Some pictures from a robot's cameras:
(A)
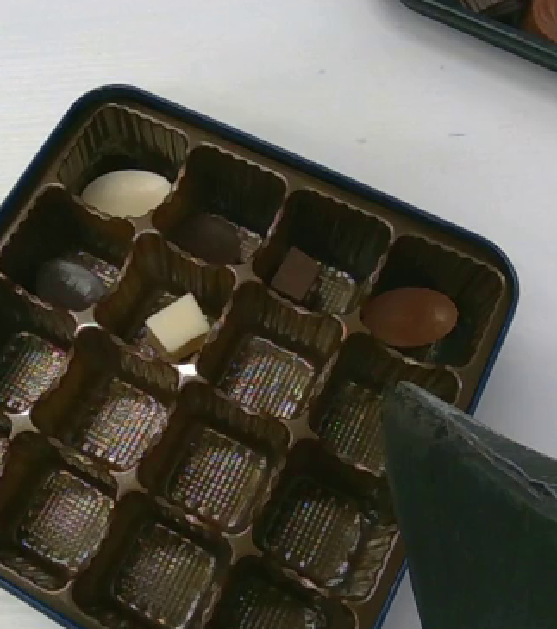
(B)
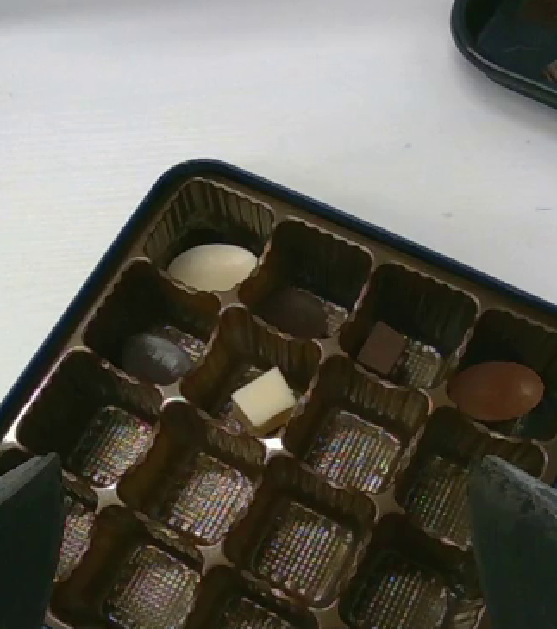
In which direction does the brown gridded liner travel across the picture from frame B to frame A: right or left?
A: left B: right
A
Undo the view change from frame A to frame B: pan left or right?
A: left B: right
B
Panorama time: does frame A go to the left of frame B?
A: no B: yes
A
